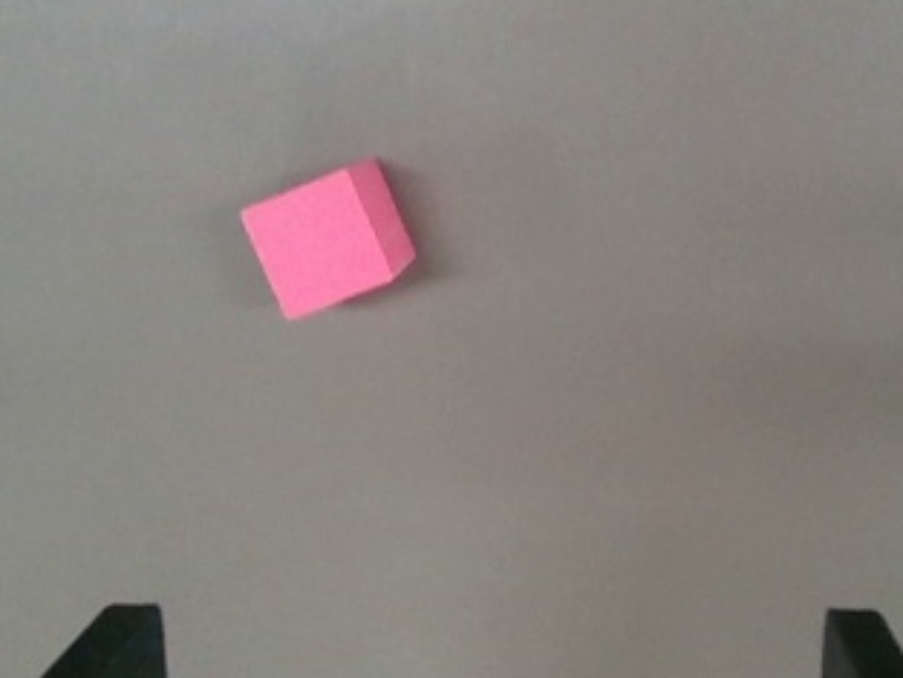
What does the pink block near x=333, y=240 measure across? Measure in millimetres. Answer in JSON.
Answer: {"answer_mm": 74}
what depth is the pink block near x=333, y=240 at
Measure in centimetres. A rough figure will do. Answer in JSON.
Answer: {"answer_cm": 56}
